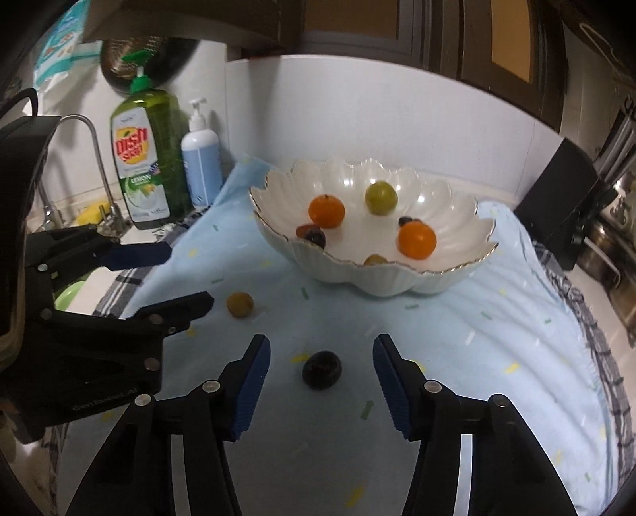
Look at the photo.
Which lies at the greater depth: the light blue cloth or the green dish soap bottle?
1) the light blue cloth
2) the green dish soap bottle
2) the green dish soap bottle
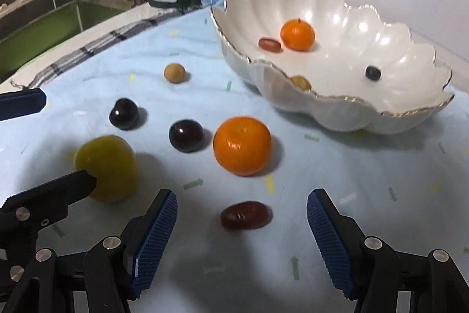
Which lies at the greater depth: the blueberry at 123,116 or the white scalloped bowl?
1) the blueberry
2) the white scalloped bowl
2) the white scalloped bowl
